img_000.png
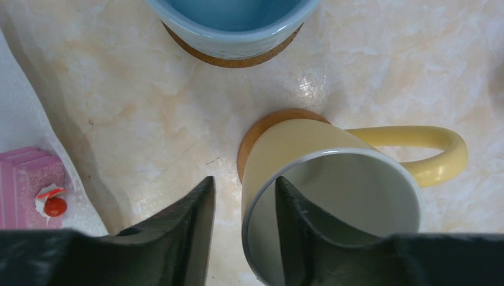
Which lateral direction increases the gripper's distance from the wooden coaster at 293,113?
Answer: Left
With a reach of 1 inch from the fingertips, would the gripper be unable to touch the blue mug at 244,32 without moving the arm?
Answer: Yes
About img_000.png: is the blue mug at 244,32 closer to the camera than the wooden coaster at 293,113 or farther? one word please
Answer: Closer
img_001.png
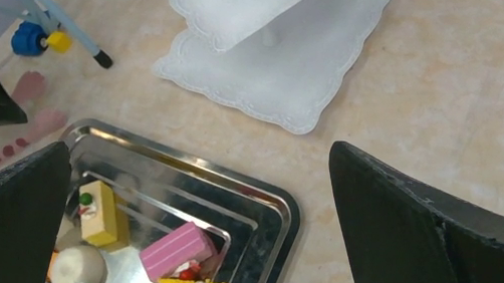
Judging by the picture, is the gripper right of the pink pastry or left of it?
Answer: Right
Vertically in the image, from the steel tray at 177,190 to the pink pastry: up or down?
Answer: Down
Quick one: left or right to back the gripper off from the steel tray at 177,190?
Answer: Right
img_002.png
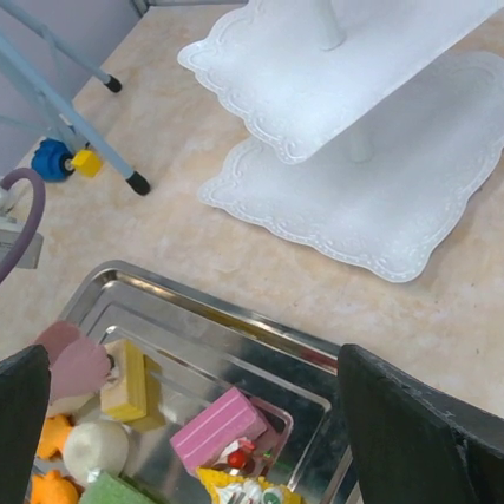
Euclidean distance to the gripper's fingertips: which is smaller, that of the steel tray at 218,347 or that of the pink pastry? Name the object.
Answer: The pink pastry
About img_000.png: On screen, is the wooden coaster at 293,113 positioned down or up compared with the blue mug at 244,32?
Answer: Down
